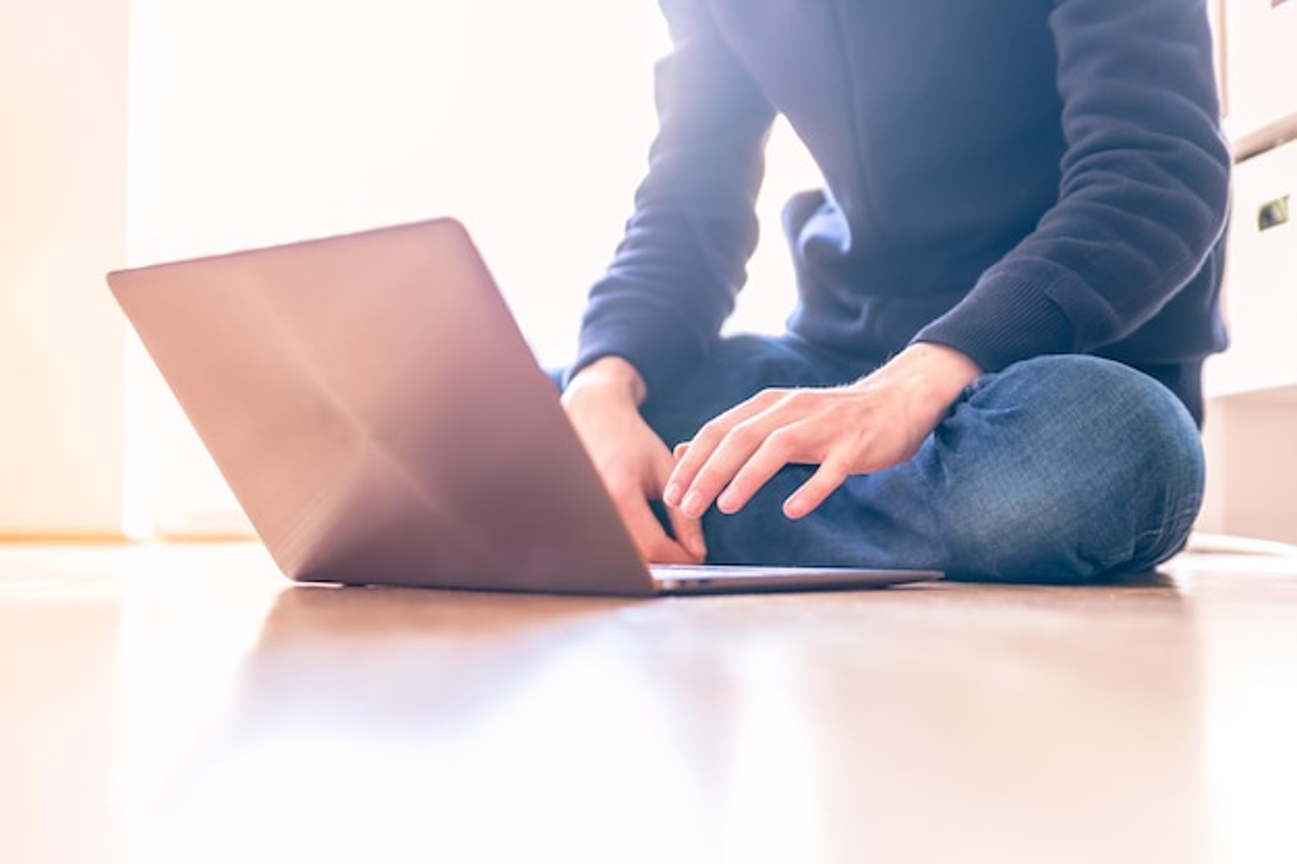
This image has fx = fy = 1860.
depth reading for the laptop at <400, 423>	84.3cm
